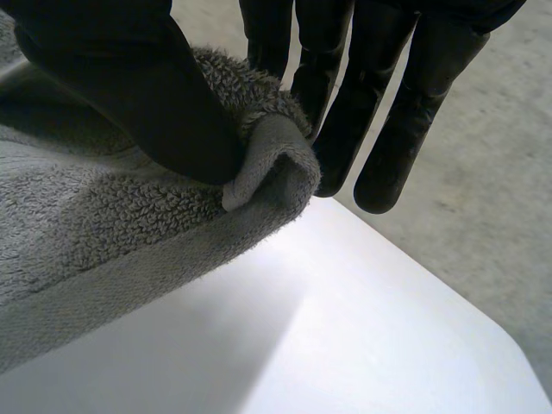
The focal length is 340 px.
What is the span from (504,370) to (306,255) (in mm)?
311

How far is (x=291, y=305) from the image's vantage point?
0.290 m

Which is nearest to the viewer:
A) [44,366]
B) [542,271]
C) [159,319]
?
[44,366]

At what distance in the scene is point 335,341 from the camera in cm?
28.2

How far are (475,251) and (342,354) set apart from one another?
16.78 inches

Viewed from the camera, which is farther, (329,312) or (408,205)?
(408,205)

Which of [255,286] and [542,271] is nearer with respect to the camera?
[255,286]

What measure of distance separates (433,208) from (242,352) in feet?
1.587

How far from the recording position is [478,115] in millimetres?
536

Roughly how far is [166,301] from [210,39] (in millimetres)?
593

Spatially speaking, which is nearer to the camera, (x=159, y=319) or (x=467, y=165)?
(x=159, y=319)

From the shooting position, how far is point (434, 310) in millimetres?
465

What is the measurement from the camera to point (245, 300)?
0.866 ft

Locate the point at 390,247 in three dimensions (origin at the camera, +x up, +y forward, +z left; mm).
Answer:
(-75, 596, -206)

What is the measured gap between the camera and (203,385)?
7.33 inches

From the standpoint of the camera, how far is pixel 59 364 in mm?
158

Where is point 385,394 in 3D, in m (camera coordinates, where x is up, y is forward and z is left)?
(-0.148, 0.262, -0.087)

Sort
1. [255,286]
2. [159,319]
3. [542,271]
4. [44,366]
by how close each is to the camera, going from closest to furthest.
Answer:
[44,366], [159,319], [255,286], [542,271]

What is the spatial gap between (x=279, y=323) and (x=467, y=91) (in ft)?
1.605

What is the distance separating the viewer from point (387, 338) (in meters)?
0.332

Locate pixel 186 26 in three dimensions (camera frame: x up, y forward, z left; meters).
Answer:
(0.357, 0.676, 0.173)

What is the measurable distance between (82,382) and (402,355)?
27.6 cm

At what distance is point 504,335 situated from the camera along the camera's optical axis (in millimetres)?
559
